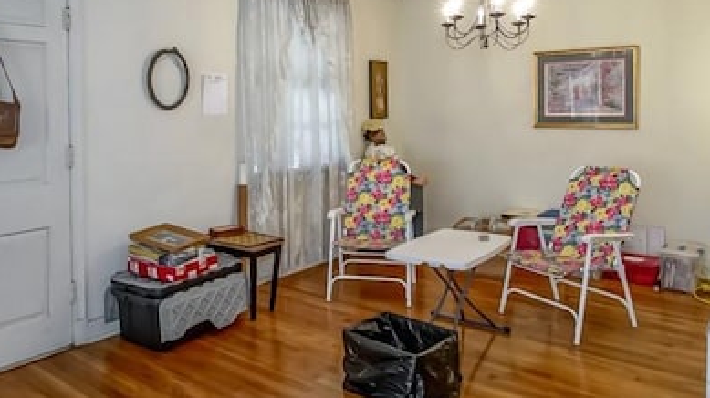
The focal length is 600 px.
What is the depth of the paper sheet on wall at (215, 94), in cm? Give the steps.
Endpoints: (215, 74), (215, 115)
Physical span ~ 27.9 cm
Span in the image = 115 - 74 = 41 px
Distance = focal length * physical span / span in the image = 600 * 27.9 / 41 = 408.3 cm
